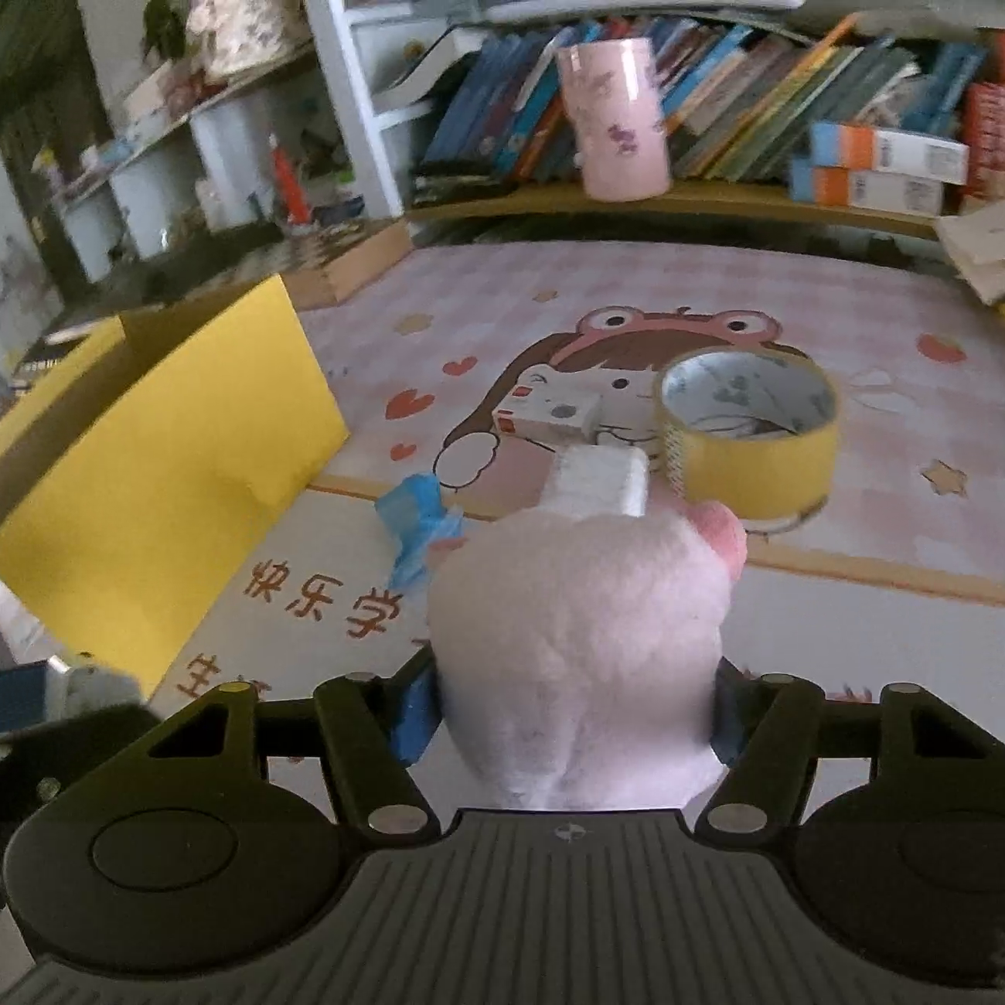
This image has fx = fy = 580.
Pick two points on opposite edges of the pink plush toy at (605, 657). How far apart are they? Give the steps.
True size: about 5.7 cm
Opposite edges: (436, 661), (722, 655)
Apparent size = sqrt((722 - 436)^2 + (661 - 655)^2) = 286 px
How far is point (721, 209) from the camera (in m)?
0.48
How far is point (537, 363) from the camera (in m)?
0.37
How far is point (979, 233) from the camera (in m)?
0.32
